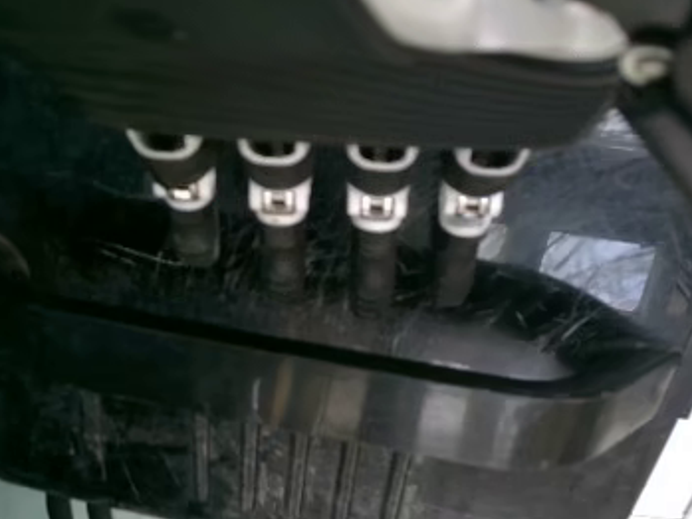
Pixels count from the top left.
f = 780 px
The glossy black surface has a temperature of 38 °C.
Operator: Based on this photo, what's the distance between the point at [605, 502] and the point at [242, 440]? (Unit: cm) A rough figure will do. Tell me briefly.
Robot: Approximately 12 cm.
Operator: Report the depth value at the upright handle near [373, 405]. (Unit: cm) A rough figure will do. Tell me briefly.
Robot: 20 cm or so.
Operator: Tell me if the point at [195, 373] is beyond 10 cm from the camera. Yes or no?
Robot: yes
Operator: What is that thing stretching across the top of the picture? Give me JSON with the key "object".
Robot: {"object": "a dark part with fine horizontal ridges and a rounded lower right corner, possibly a housing"}
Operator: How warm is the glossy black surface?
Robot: The glossy black surface is at 38 °C.
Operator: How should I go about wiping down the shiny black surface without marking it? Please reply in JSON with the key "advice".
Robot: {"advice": "Wipe it gently with a soft, clean cloth and avoid anything abrasive, since a glossy finish can scratch easily."}
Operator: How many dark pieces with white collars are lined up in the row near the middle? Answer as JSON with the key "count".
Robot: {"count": 4}
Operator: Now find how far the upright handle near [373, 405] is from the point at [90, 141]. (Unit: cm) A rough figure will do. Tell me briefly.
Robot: 10 cm or so.
